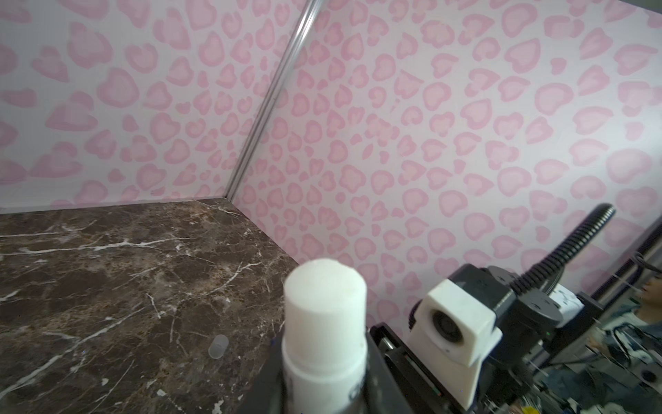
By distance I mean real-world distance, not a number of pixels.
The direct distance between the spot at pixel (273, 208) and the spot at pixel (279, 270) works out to 251 mm.
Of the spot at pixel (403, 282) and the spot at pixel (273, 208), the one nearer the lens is the spot at pixel (403, 282).
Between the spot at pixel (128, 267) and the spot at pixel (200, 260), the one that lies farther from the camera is the spot at pixel (200, 260).
